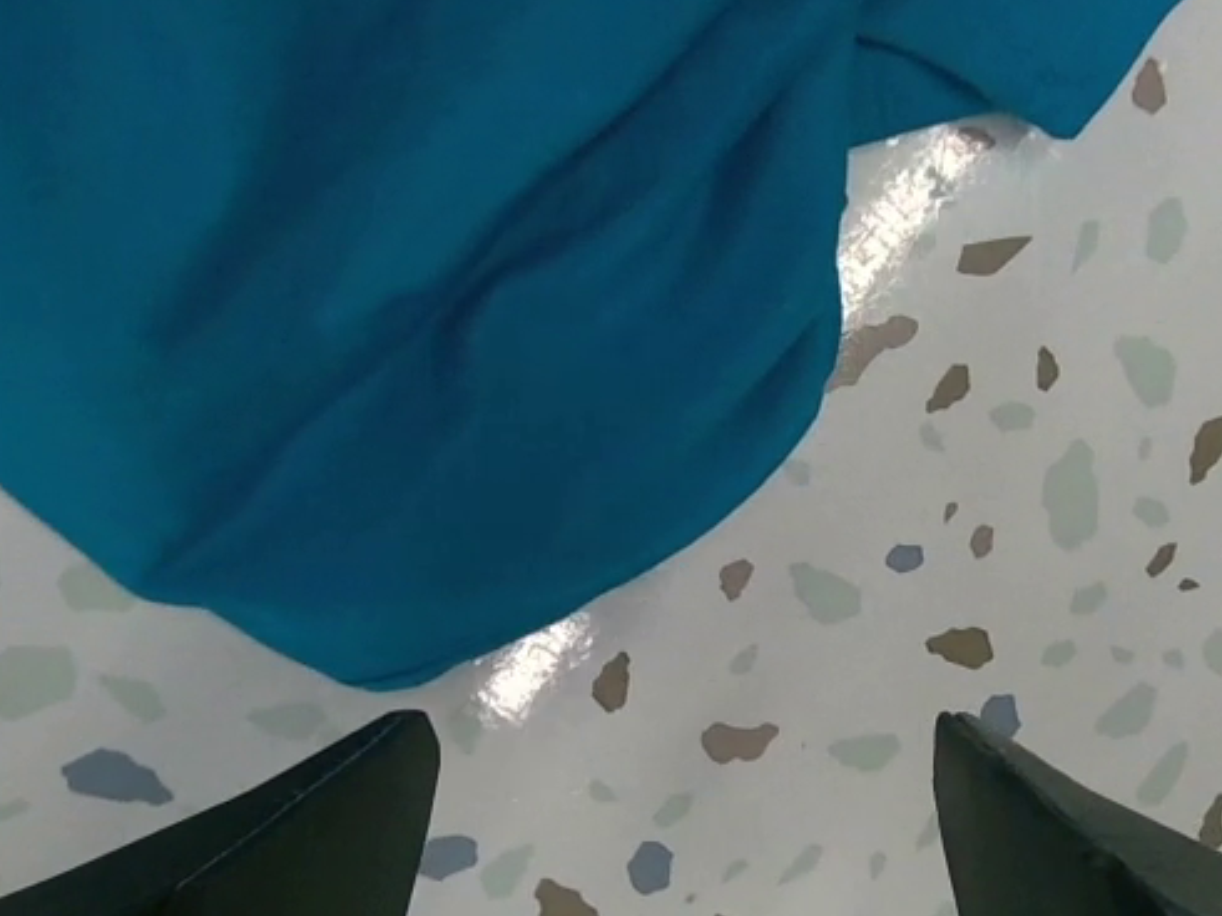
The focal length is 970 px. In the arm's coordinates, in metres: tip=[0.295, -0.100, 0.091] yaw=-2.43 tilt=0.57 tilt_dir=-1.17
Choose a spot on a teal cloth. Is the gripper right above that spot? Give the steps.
Teal cloth: pixel (424, 265)
Going straight down, the gripper lands at: (628, 576)
Gap right in the picture ≈ -0.038 m
Gap up in the picture ≈ 0.067 m
Picture right, in the arm's axes = (cos(yaw), sin(yaw)) = (cos(-2.43), sin(-2.43)) = (-0.757, -0.653)
Picture up, in the arm's axes = (-sin(yaw), cos(yaw)) = (0.653, -0.757)
Move = gap right * picture right + gap up * picture up = -0.038 * (-0.757, -0.653) + 0.067 * (0.653, -0.757) = (0.073, -0.026) m
Goal = tip + move = (0.295, -0.100) + (0.073, -0.026) = (0.368, -0.126) m
Length of the move = sqrt(0.073^2 + (-0.026)^2) = 0.077 m
Lined up (within 0.02 m)? 0.077 >= 0.02, so no
